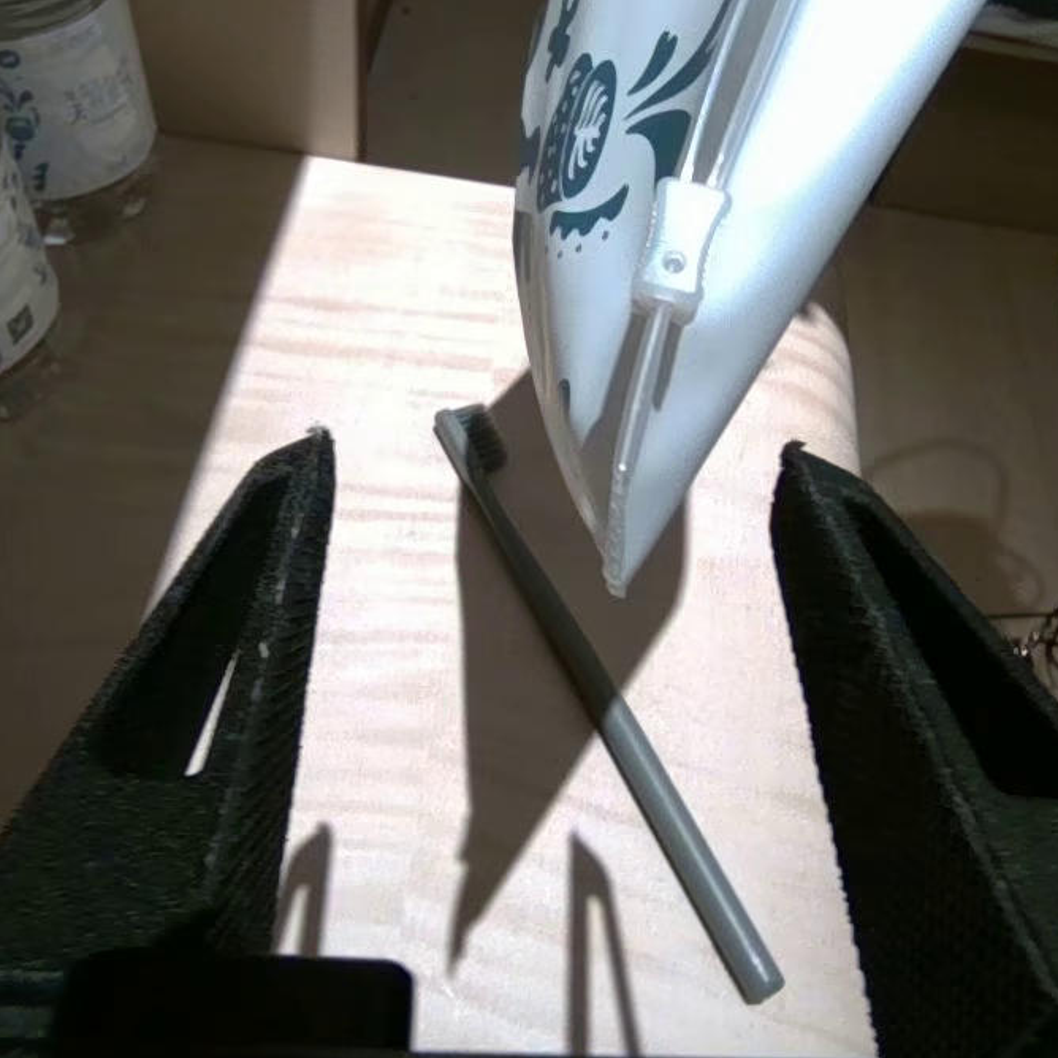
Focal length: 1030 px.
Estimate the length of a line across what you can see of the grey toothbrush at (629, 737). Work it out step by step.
Physical span ≈ 17.6 cm
Opposite edges: (455, 409), (768, 996)
Span in the image = √((768 - 455)² + (996 - 409)²) = 665 px
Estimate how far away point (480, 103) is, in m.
1.497
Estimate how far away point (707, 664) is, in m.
0.277
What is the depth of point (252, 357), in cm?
33.2
